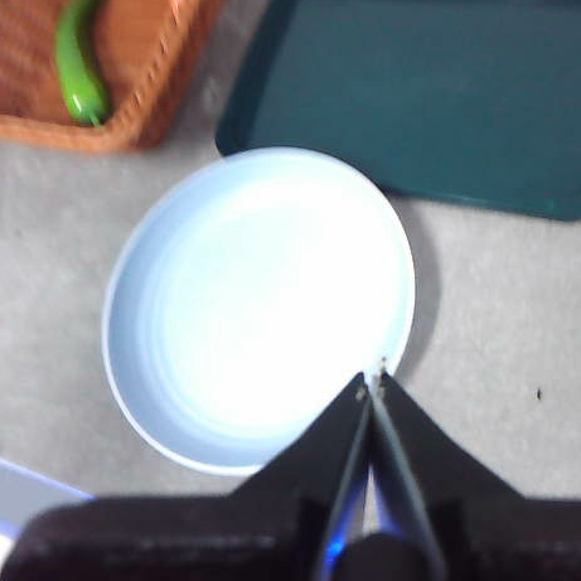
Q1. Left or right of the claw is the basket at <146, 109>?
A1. left

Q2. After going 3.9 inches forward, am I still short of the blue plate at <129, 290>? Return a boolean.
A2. true

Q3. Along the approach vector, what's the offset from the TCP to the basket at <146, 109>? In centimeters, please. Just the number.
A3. 28.0

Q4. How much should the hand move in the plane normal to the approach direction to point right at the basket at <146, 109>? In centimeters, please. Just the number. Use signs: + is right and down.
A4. (-14.6, -4.0)

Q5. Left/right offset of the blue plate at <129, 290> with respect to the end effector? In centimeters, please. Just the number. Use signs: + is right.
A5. -15.9

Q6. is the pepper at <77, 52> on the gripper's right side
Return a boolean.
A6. false

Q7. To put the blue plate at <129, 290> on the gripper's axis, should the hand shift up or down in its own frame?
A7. down

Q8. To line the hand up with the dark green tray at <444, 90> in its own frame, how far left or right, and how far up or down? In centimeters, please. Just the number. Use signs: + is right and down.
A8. (4.7, -5.1)

